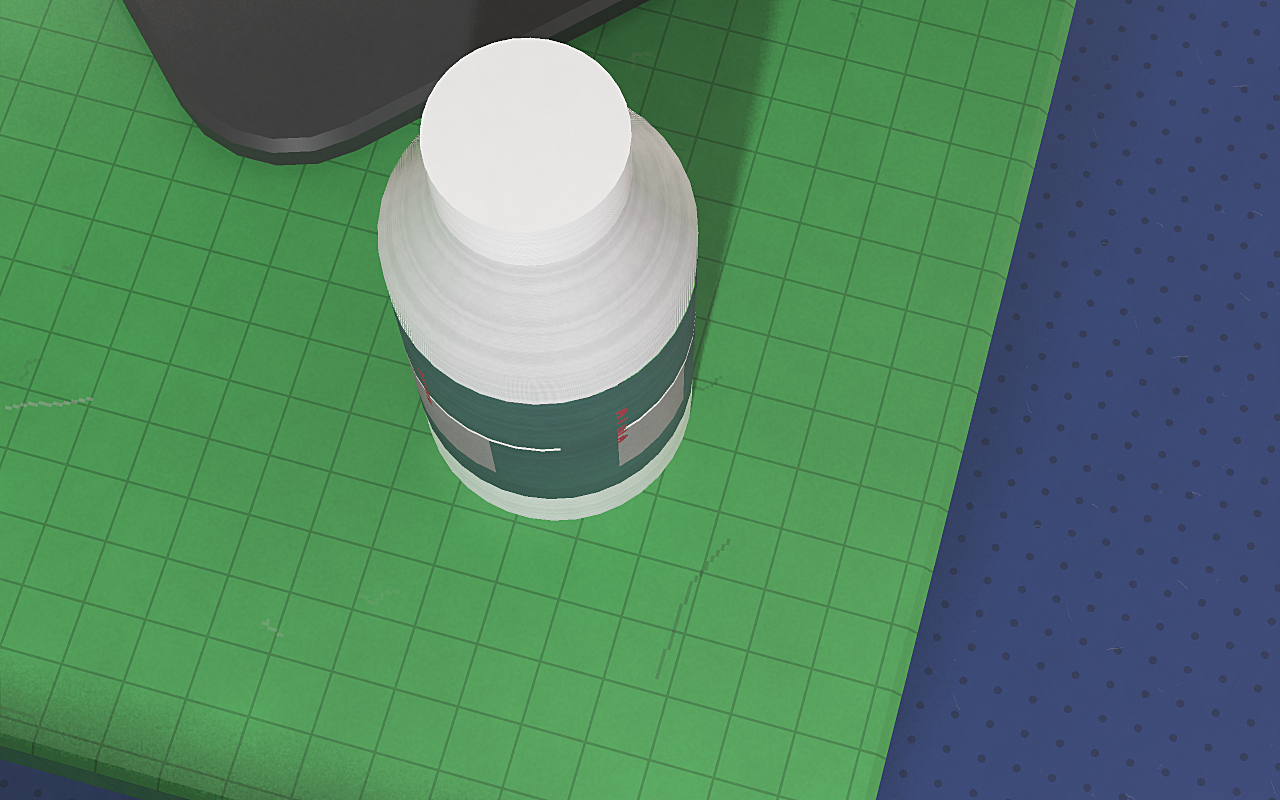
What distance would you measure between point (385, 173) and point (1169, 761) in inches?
30.01

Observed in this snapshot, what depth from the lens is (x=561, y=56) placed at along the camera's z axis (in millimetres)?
347

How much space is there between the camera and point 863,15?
47.9cm

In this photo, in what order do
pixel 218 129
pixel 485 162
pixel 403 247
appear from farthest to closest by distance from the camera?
pixel 218 129 → pixel 403 247 → pixel 485 162

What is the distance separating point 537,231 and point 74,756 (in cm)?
15.6

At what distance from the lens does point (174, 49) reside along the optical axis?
1.531 ft

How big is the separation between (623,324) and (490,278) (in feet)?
0.076

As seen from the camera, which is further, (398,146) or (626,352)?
(398,146)

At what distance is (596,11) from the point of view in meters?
0.470

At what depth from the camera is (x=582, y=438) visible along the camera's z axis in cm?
40.1

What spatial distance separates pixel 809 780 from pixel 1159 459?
0.784 meters

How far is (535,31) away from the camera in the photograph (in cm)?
46.7

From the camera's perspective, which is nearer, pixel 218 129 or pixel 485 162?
pixel 485 162

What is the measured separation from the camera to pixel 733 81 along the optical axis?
474 millimetres

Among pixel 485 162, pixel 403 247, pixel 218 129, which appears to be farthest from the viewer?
pixel 218 129

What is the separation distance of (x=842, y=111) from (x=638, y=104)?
0.130 feet

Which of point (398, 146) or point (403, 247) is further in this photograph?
point (398, 146)

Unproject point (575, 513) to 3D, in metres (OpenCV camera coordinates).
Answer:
(-0.012, 0.021, 0.444)

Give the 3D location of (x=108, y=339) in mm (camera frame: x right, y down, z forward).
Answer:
(-101, -11, 459)

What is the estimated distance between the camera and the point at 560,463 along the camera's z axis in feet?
1.352

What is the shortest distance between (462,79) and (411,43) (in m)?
0.124

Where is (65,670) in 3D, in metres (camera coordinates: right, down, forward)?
(-0.104, 0.049, 0.439)

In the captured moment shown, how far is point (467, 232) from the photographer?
13.62 inches
